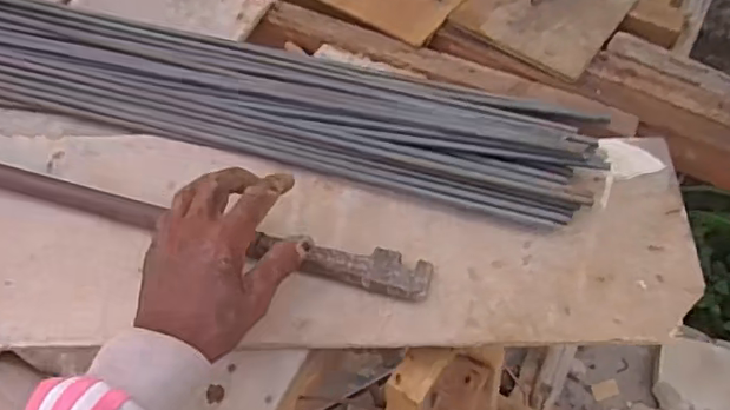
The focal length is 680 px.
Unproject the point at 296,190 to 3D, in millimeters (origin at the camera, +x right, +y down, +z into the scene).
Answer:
(-58, -12, 601)

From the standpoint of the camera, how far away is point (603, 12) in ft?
2.314

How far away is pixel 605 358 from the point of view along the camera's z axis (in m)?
1.513

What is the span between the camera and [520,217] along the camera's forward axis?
57.3 cm

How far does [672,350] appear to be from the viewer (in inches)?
56.44

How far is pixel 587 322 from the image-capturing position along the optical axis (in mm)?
512

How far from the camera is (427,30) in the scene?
713mm

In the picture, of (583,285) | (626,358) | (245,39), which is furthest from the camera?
(626,358)

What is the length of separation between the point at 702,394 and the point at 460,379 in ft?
2.170

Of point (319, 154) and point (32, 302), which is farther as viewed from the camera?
point (319, 154)

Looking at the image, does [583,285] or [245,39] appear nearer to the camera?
[583,285]

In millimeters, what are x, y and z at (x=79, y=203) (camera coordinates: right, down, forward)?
(-243, 0, 606)

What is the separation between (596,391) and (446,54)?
42.53 inches

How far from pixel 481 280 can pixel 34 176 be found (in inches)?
15.90

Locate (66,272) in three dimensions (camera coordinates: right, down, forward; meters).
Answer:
(-0.238, 0.056, 0.565)

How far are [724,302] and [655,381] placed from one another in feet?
2.037

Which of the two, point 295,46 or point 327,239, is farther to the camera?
point 295,46

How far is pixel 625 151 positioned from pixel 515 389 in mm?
956

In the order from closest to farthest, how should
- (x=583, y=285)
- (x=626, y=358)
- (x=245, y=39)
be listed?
(x=583, y=285), (x=245, y=39), (x=626, y=358)

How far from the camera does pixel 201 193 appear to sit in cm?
48.7

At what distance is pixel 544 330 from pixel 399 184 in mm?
178

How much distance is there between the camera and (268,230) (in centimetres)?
57.7

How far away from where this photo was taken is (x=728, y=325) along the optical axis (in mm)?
1883
